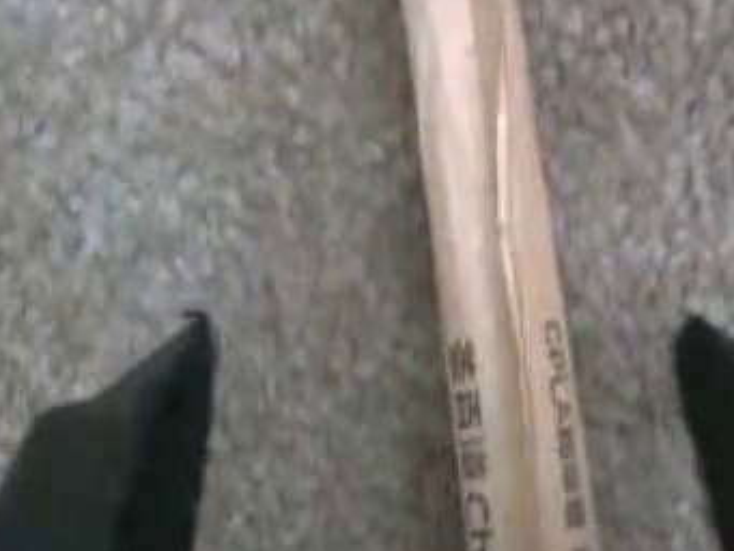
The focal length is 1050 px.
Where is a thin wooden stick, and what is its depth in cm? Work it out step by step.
Position in the image: (500, 498)
Edge pixels: (446, 365), (568, 349)
Apparent size = √((568 − 446)² + (365 − 349)²) = 123 px
True size ≈ 1.8 cm
Depth = focal length × true size / apparent size = 1050 × 1.8 / 123 = 15.4 cm
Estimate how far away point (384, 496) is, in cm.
17.2
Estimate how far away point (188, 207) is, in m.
0.175
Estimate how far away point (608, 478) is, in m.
0.168
